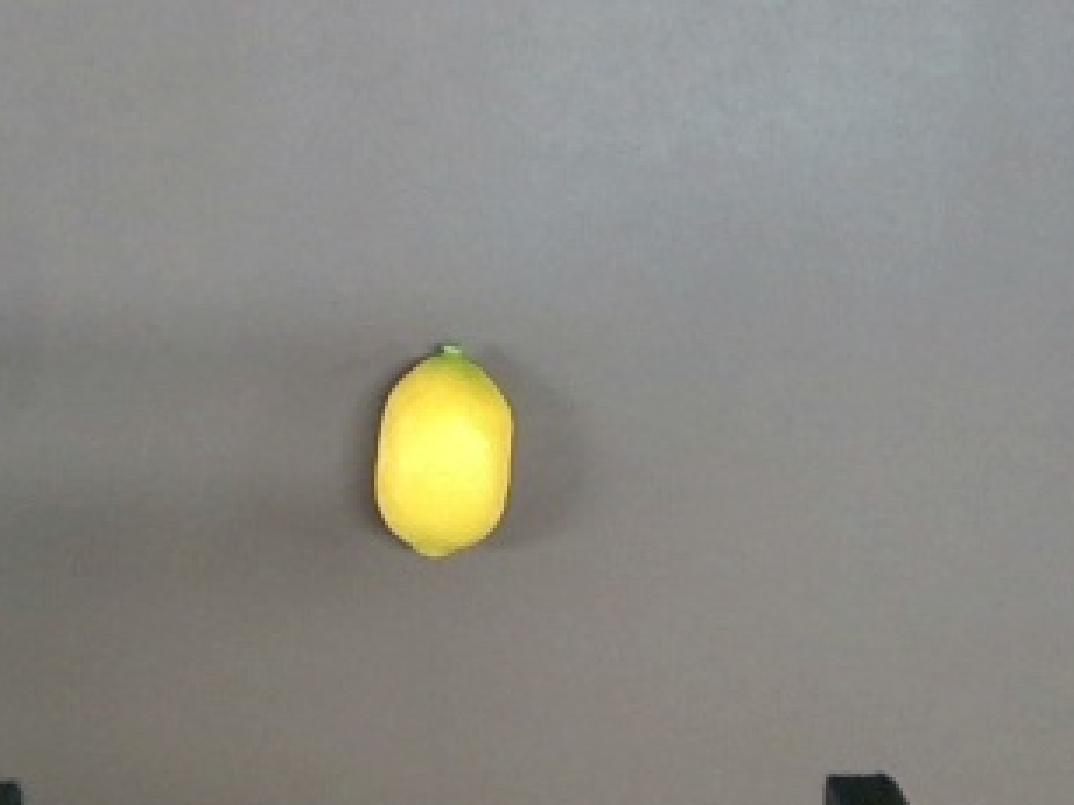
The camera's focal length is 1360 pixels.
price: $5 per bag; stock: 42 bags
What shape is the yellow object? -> A rounded oval
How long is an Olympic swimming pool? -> An Olympic swimming pool is 50 metres long.
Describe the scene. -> A single yellow lemon with a green-tinged tip lies on a plain grey surface. Two dark shapes, probably the gripper's fingertips, poke in at the bottom edge. Nothing else is in view.
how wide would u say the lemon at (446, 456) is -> 5.8 centimeters
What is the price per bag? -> $5 per bag
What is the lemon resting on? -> A plain grey surface
